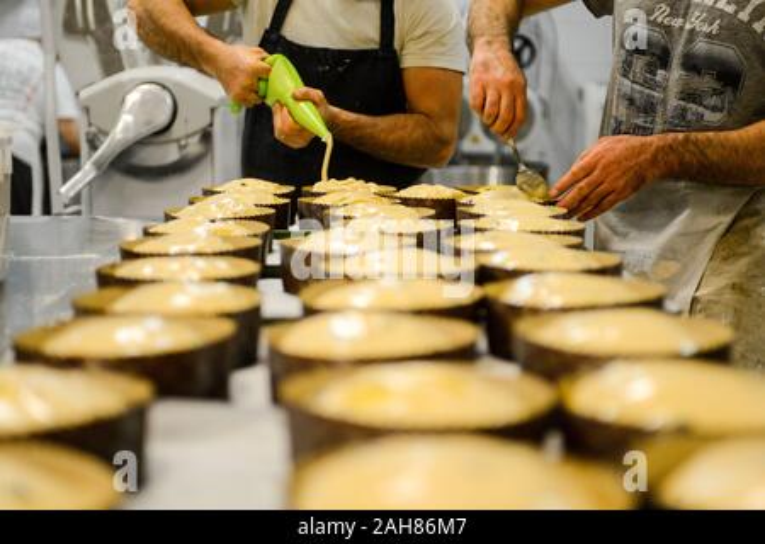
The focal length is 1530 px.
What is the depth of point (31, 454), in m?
1.178
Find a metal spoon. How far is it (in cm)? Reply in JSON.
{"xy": [529, 177], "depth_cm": 218.0}
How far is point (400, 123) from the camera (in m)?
2.400
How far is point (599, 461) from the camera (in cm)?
120.5
